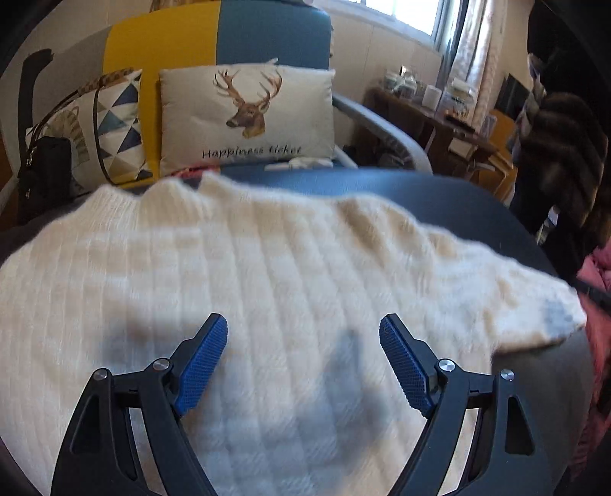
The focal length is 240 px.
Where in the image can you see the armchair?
(268, 35)

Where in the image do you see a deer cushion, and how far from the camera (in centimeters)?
(248, 115), 50.4 centimeters

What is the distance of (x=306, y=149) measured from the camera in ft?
2.029

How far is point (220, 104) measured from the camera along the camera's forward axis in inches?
18.41

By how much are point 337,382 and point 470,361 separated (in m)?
0.101

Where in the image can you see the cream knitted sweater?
[268,275]

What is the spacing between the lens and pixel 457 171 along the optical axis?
80.6 centimetres

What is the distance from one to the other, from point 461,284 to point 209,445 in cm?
21.9

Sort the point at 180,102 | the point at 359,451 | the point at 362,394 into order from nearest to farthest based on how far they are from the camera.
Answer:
the point at 359,451 < the point at 362,394 < the point at 180,102

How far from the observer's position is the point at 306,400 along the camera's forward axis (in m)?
0.108

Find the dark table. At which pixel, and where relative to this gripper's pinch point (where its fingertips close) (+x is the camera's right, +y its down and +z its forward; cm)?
[439, 198], offset (19.7, -11.4, 15.6)

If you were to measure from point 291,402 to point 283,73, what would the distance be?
70.1cm

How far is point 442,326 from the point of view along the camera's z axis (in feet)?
0.464

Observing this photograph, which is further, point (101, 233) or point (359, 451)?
point (101, 233)

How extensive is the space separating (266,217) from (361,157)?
114.5cm

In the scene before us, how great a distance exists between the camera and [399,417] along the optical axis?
102 mm

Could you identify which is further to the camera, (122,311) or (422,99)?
(422,99)

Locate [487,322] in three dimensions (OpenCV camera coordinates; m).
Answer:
(0.157, 0.058, 0.145)

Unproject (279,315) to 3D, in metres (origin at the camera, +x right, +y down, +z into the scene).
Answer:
(-0.013, 0.037, 0.139)

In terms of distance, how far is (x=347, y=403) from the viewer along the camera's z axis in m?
0.108

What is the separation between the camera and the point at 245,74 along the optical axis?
1.529ft
